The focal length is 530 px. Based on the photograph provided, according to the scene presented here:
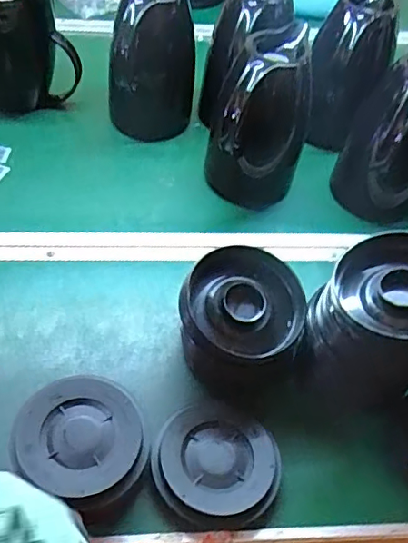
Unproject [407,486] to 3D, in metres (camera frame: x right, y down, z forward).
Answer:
(0.199, 0.211, 0.527)

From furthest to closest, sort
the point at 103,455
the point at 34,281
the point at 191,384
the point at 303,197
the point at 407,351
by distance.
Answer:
the point at 303,197, the point at 34,281, the point at 191,384, the point at 407,351, the point at 103,455

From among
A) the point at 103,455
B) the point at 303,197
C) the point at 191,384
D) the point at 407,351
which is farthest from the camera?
the point at 303,197

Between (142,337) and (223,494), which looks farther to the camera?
(142,337)

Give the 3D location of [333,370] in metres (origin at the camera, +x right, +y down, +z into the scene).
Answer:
(0.128, 0.099, 0.532)

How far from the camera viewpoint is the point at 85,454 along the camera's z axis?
45.3cm

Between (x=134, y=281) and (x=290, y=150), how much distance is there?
0.953ft

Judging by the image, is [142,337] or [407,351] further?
[142,337]

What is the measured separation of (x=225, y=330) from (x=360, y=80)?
18.57 inches

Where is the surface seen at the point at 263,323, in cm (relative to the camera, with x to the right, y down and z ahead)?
(6.0, 5.3, 53.8)

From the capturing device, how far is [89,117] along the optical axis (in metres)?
0.840

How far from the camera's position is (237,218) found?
0.771m

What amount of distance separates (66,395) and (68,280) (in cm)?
19.5

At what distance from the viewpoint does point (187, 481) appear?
1.586 feet

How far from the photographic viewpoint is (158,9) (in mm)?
721

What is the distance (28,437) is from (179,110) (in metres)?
0.588

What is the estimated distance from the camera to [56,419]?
469 mm

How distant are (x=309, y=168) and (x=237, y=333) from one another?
0.343 meters

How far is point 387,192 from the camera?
757 millimetres

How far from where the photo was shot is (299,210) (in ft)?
2.555

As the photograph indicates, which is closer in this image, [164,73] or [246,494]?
[246,494]

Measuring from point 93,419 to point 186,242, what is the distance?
28.9 centimetres

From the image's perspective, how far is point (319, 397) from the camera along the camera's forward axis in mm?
539
